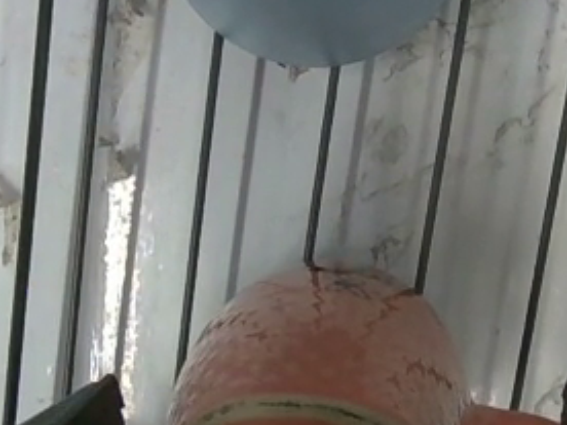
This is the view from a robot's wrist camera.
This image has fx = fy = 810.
Question: the depth at pixel (313, 15)? Use metres.
Answer: Around 0.156 m.

Question: what is distance between pixel (52, 93) and pixel (294, 171)
Use metres.
Answer: Around 0.073 m.

Question: what is distance of pixel (543, 311) to the camera
Use metres.
Answer: Around 0.225 m.

Question: What's the depth of pixel (52, 93) in this frame? Use metres.
Answer: Around 0.238 m.

Question: Estimate how far pixel (543, 311) lies from pixel (524, 278) in the physical scene. Use metres.
Answer: Around 0.011 m.

Question: In this photo, does pixel (165, 226) lie less than 0.1 m from the point the shot was taken from? (Y/N)
Answer: N.

